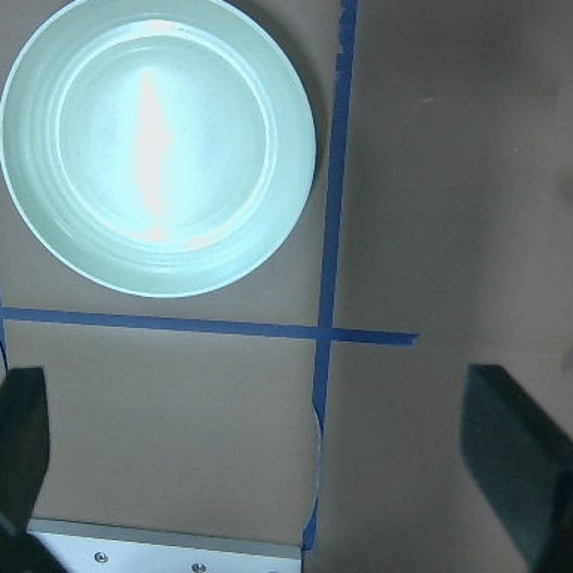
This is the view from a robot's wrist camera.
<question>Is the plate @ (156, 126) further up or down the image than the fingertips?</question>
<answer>up</answer>
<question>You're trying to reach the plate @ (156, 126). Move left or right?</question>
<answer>left</answer>
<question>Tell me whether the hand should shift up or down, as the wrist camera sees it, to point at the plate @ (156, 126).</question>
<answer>up</answer>
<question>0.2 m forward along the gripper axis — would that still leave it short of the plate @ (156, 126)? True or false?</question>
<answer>true</answer>
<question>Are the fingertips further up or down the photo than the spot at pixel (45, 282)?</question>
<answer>down</answer>
